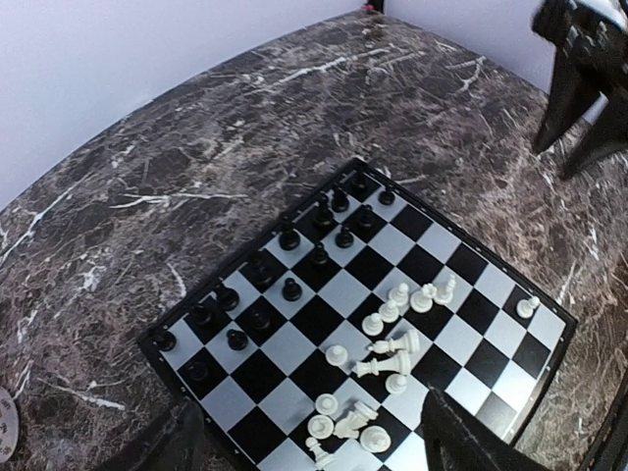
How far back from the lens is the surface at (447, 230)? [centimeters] 29.4 centimeters
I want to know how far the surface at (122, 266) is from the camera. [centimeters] 31.2 centimeters
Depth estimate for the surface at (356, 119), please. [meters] 0.406 meters
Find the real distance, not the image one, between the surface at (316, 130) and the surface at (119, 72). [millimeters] 328 millimeters
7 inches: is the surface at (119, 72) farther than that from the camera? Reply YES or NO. YES
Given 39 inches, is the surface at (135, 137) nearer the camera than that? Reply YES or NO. YES
